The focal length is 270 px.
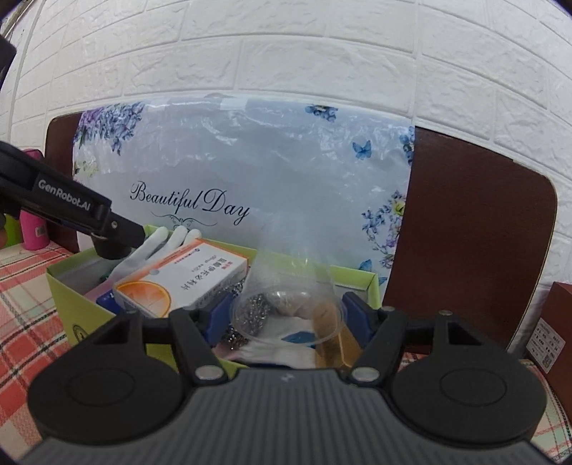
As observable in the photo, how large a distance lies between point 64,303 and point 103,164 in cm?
23.1

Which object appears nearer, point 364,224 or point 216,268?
point 216,268

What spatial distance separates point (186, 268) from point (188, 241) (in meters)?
0.068

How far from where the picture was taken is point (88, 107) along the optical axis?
12.83 inches

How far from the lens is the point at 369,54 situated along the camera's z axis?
0.230m

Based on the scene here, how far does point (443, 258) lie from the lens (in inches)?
9.49

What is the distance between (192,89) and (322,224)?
22.9 centimetres

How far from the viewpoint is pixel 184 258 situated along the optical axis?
23.1 centimetres

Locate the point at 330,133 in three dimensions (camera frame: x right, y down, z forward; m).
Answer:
(0.042, -0.094, 0.240)

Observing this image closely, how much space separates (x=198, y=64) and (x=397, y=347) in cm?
35.0

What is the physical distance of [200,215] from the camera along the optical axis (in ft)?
0.950

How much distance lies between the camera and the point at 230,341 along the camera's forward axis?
171mm

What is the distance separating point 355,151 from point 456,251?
0.148m

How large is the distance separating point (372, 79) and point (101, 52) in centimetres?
44.6

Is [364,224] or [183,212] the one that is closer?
[364,224]

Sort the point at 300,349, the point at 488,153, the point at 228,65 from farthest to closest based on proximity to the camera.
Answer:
the point at 228,65 > the point at 488,153 > the point at 300,349

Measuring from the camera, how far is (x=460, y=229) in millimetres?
230

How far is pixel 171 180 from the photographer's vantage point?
0.946 feet

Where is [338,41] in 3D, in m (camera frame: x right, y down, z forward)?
(0.056, -0.210, 0.233)

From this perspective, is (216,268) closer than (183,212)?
Yes

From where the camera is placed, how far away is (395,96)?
23.6cm

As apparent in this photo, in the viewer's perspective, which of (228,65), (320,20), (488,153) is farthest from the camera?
(228,65)

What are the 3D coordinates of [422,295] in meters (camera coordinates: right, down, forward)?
(0.146, 0.067, 0.255)
